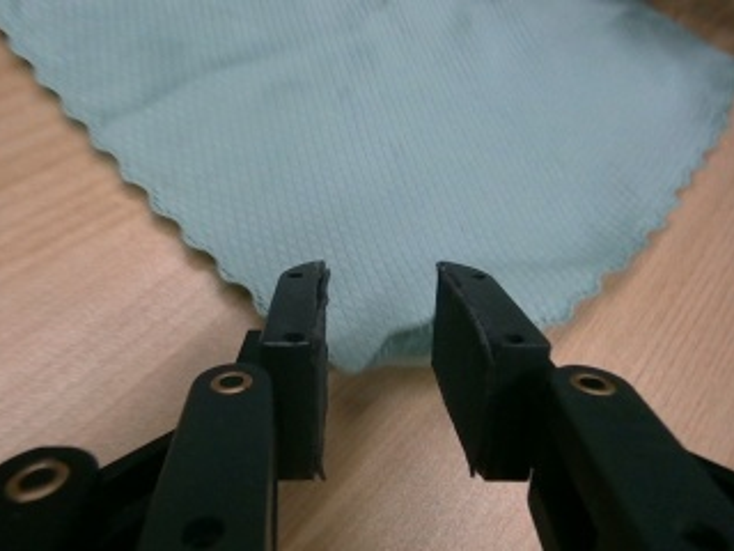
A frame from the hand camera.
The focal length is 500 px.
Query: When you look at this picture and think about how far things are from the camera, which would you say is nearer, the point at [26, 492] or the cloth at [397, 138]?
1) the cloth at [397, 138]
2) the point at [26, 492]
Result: 2) the point at [26, 492]
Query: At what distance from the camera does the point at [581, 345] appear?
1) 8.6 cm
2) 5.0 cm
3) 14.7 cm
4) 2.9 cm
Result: 3) 14.7 cm
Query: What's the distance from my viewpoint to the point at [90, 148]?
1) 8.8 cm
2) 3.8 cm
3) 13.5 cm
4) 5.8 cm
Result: 3) 13.5 cm
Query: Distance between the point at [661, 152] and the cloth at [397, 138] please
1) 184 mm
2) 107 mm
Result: 2) 107 mm
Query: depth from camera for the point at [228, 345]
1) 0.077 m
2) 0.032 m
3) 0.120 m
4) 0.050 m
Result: 3) 0.120 m
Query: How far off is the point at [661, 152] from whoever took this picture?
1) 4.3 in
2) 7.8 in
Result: 2) 7.8 in
